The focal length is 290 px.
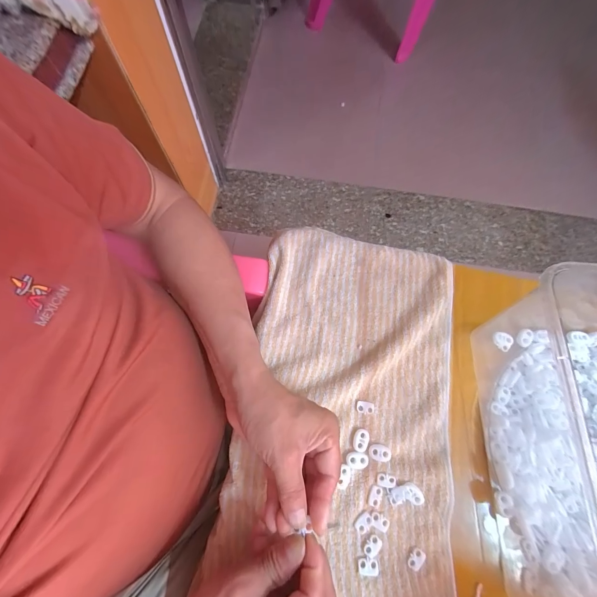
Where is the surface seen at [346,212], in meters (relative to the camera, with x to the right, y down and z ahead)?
(0.165, -0.291, 0.989)

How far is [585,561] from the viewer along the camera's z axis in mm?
268

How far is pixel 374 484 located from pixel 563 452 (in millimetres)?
195

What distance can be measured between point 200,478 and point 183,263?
0.206m

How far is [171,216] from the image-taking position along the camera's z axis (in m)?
0.307

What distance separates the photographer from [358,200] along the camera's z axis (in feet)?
3.290

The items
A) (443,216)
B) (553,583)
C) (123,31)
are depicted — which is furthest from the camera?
(443,216)

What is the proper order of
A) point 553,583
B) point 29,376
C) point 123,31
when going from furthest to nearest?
point 123,31, point 553,583, point 29,376

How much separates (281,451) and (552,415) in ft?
0.961

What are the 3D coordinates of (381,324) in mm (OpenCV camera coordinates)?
(99, 31, 349)

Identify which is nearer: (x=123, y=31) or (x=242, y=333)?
(x=242, y=333)

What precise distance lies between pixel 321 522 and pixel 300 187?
960 millimetres

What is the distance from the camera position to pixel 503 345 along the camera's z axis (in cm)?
33.0

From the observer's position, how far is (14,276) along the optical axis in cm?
17.2

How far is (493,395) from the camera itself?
32.3 centimetres

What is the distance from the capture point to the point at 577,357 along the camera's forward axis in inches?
13.20

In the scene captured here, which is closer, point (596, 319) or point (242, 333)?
point (242, 333)

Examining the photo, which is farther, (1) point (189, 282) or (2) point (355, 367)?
(2) point (355, 367)

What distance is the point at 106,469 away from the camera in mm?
212

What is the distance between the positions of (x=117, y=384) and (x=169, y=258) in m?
0.131

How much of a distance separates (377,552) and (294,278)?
11.52 inches

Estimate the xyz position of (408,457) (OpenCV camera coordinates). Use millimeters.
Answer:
(115, 166, 305)

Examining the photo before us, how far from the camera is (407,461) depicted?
30.1 cm
